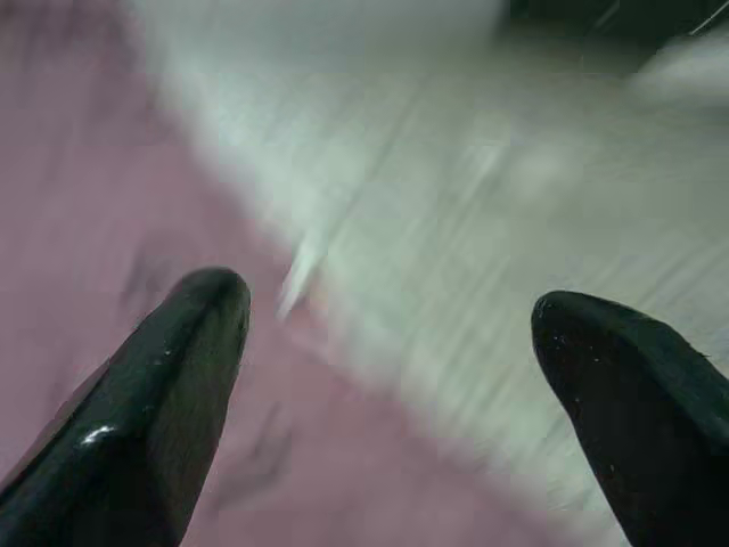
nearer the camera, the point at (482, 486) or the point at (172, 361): The point at (172, 361).
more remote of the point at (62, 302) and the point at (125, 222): The point at (125, 222).
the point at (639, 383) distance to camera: 0.068 m.
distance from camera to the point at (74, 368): 0.277 m.
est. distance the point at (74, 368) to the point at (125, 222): 0.179 m.
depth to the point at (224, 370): 0.086 m.
